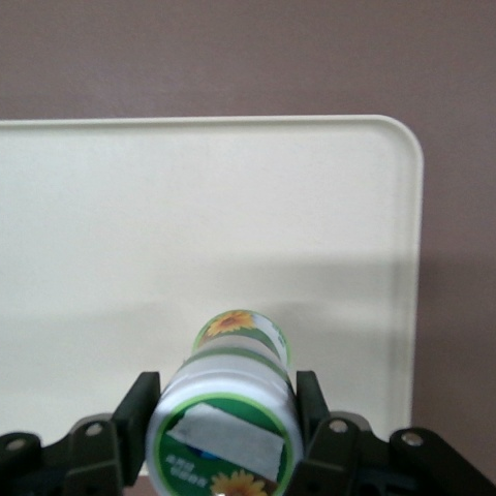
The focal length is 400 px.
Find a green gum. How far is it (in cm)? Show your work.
Location: (228, 412)
Opposite edges: (157, 403), (295, 403)
Apparent size = 295 - 157 = 138 px
Physical size ≈ 4.3 cm
Distance = focal length × physical size / apparent size = 400 × 4.3 / 138 = 12.5 cm
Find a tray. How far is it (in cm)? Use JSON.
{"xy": [73, 227], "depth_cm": 28.9}
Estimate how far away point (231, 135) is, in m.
0.279
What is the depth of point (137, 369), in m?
0.304
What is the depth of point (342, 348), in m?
0.300
